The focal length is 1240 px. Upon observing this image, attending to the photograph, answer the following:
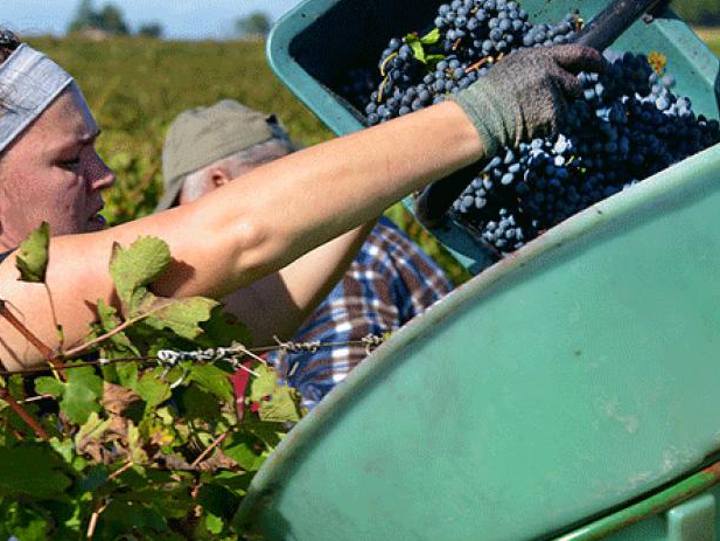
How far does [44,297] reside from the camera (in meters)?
1.67

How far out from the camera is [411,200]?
7.47 ft

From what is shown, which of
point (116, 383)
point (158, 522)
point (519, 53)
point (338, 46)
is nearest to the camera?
point (158, 522)

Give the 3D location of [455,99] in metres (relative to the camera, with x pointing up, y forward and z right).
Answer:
(0.24, 1.74, 0.13)

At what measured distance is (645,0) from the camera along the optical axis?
2.07 meters

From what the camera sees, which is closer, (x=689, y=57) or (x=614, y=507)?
(x=614, y=507)

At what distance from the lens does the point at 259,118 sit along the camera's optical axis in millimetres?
3999

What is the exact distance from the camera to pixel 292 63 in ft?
7.44

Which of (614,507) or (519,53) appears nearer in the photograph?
(614,507)

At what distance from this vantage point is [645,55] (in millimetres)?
2419

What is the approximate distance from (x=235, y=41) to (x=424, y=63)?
191 feet

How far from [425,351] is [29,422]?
0.42m

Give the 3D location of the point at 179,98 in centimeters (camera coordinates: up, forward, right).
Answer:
(420, 3020, -442)

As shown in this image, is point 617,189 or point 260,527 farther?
point 617,189

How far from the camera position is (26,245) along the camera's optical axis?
1.43 metres

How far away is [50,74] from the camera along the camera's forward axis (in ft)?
6.97

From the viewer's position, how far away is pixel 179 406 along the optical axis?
1875mm

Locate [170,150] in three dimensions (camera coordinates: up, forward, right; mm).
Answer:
(396, 4067, -623)

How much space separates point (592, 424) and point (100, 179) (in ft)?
3.90

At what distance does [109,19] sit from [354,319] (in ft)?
227

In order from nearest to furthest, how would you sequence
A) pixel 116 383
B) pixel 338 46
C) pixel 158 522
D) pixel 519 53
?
pixel 158 522 → pixel 116 383 → pixel 519 53 → pixel 338 46

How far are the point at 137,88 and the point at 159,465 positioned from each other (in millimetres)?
33049

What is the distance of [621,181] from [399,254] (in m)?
1.69
